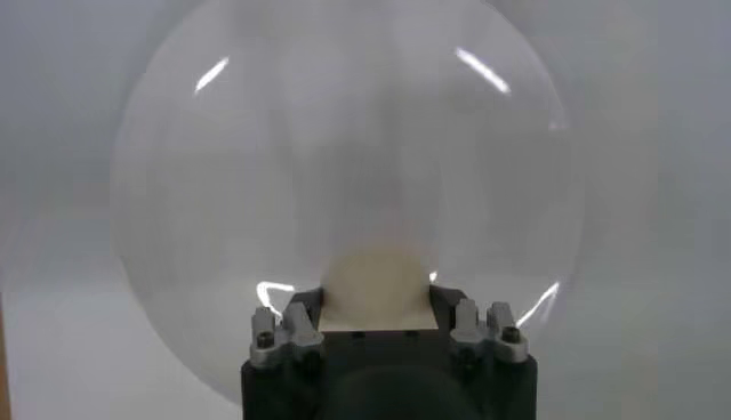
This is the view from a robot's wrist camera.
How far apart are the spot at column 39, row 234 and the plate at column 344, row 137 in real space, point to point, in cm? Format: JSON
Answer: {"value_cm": 23}
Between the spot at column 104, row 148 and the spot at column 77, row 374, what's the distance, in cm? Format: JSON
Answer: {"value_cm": 16}
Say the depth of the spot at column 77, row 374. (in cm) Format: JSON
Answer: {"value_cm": 27}
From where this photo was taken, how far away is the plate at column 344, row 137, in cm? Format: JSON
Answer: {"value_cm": 27}
